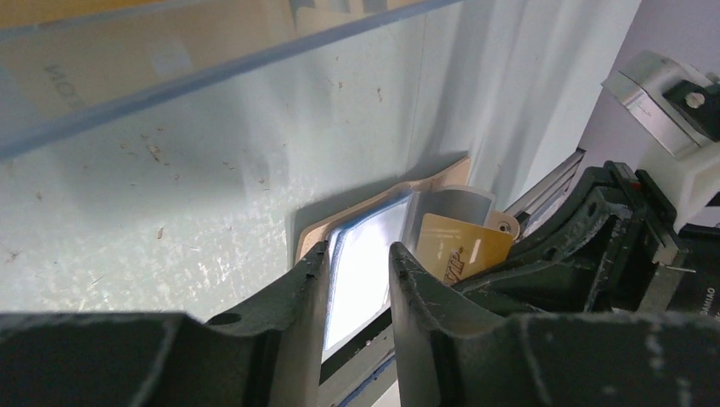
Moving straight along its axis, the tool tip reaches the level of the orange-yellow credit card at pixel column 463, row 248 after 0.04 m.
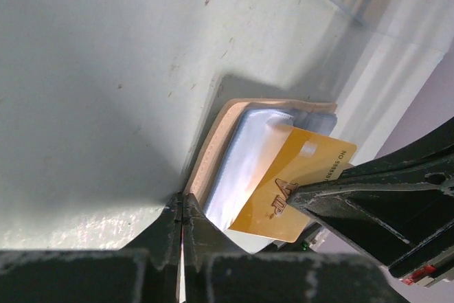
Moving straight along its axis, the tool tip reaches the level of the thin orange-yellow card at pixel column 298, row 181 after 0.03 m.
